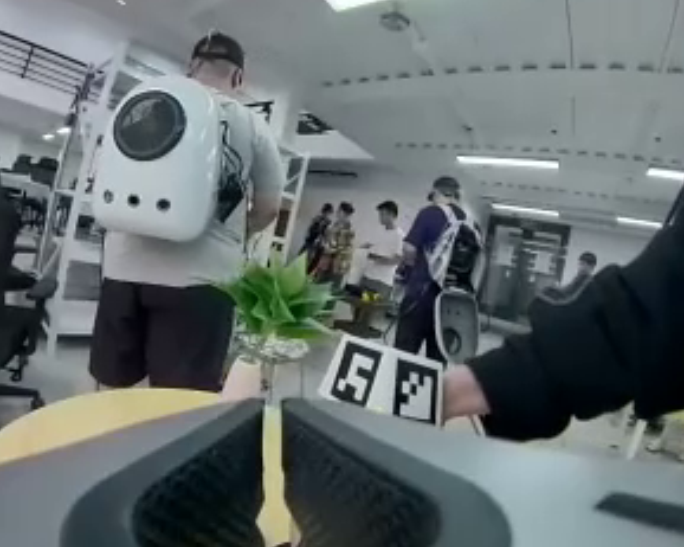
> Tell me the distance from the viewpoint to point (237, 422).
0.095 metres
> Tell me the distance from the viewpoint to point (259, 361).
0.530 metres
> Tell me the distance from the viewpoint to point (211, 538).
0.078 metres
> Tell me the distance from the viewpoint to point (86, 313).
2.098 metres
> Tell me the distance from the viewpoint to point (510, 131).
4.091 metres
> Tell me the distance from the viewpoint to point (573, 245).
4.886 metres
